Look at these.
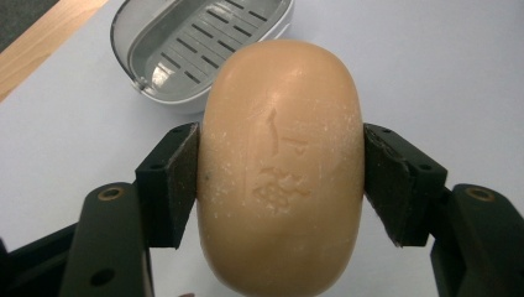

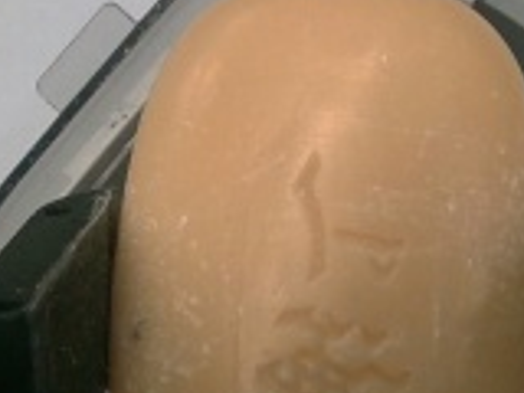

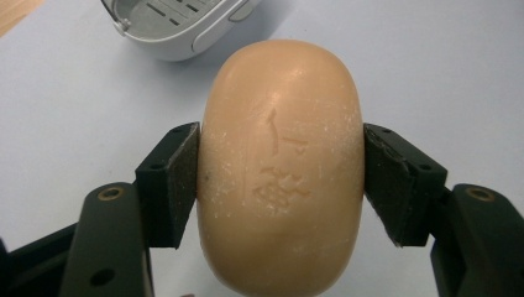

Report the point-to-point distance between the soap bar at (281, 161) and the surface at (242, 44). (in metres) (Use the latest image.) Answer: 0.17
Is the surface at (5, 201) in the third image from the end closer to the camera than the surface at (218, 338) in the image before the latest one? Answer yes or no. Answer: No.
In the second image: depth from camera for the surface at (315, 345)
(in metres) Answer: 0.08
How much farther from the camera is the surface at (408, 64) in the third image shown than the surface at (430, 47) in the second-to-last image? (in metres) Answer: 0.13
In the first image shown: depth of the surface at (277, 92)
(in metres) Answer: 0.09
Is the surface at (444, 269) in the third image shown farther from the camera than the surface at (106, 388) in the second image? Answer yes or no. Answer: No.
